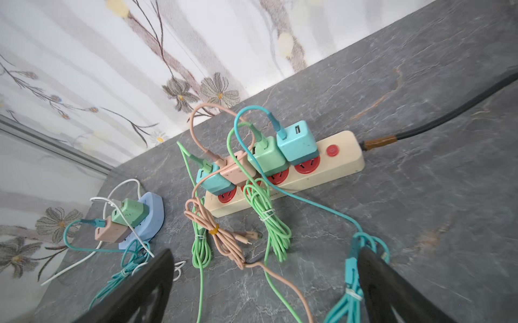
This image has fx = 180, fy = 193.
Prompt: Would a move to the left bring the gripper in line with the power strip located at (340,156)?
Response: no

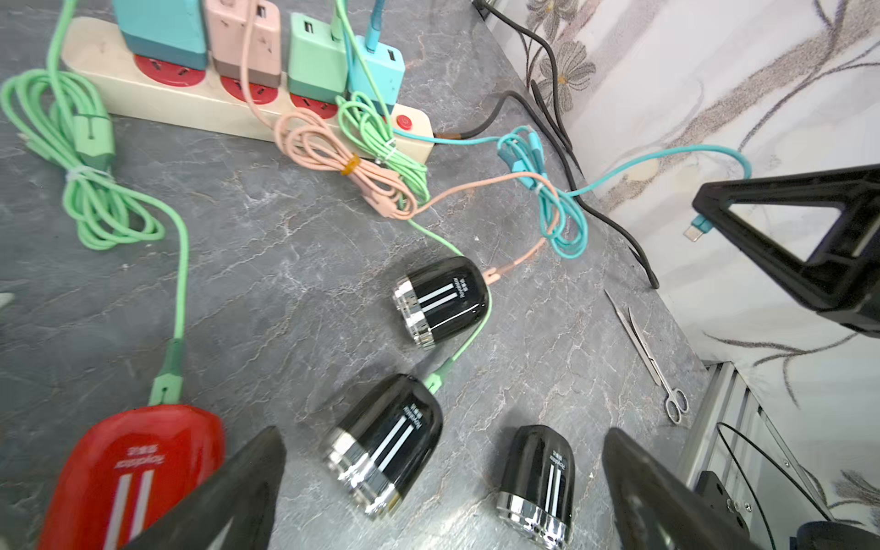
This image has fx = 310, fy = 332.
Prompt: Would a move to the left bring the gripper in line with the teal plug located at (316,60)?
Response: yes

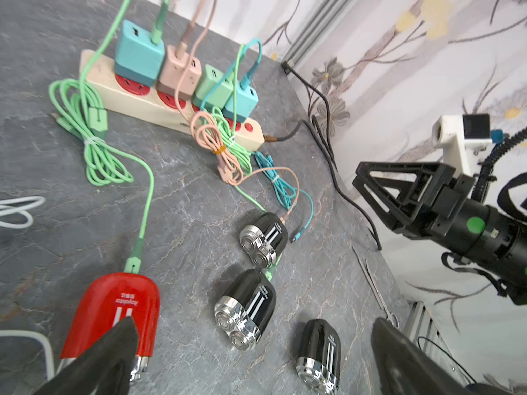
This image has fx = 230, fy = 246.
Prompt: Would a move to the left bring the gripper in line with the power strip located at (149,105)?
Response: yes

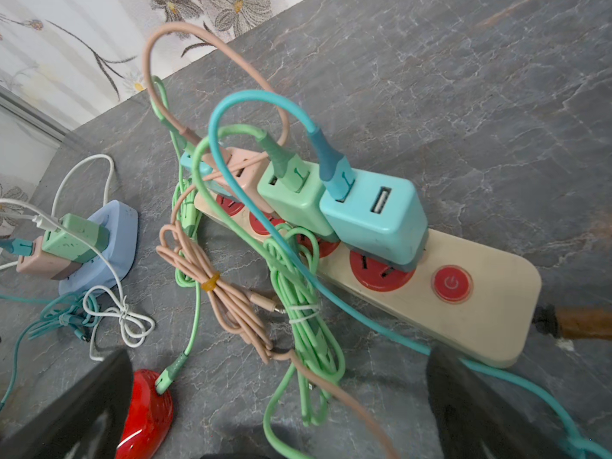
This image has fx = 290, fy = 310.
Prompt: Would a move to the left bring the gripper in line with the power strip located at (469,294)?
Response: no

